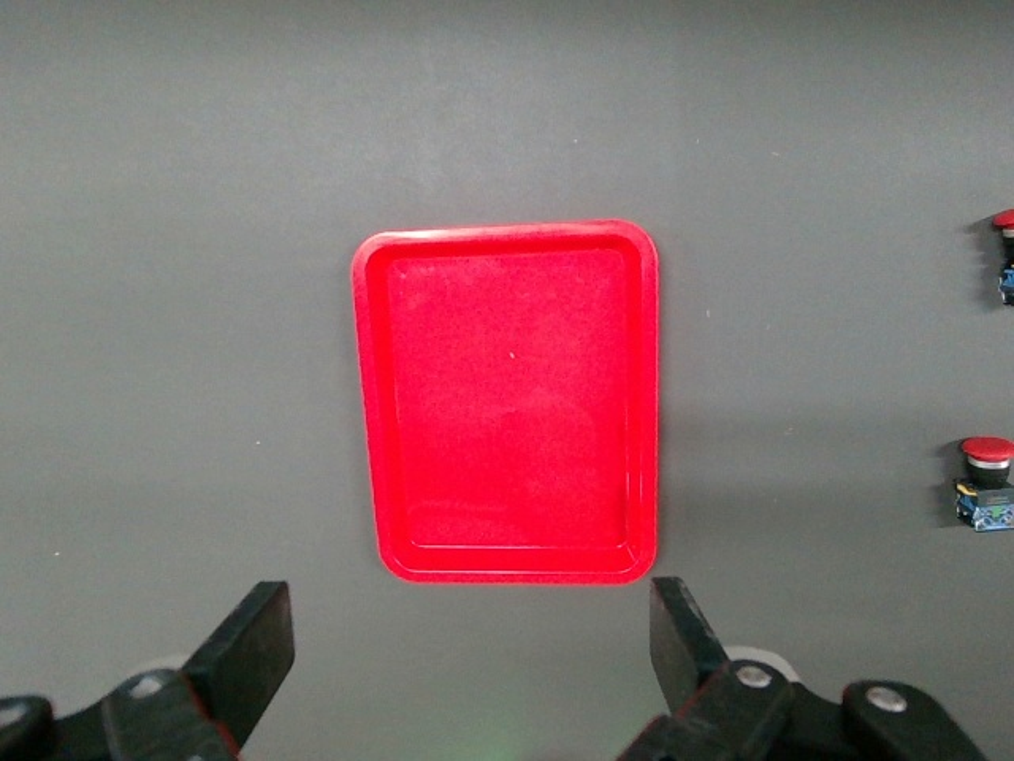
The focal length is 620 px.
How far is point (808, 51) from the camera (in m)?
0.492
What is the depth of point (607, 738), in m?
0.643
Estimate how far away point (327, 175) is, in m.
0.551
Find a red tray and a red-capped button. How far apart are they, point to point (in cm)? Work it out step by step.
Red tray: at (509, 340), depth ≈ 56.6 cm
Red-capped button: at (984, 447), depth ≈ 52.7 cm
Offset in the image plane ≈ 42.3 cm
Depth offset = 56.6 − 52.7 = 3.9 cm
Distance = √(offset in the image plane² + depth offset²) = √(42.3² + 3.9²) = 42.5 cm
